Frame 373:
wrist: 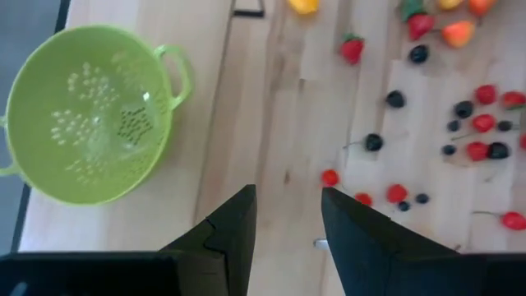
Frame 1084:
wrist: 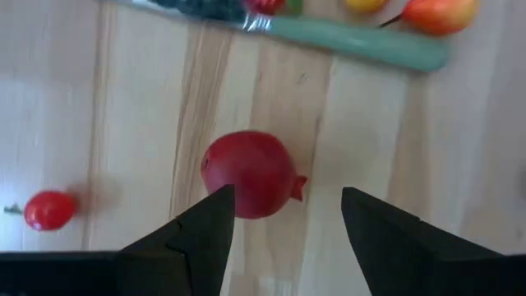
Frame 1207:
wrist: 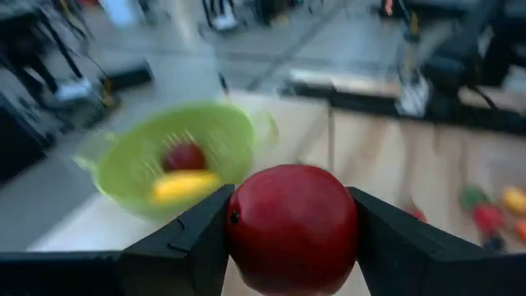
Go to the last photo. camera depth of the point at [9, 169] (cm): 201
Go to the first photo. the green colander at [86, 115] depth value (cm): 27
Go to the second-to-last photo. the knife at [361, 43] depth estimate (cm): 14
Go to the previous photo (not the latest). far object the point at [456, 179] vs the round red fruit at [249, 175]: point at [456, 179]
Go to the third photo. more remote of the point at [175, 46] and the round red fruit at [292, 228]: point at [175, 46]
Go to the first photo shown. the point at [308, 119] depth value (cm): 41
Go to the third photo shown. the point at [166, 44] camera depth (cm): 420
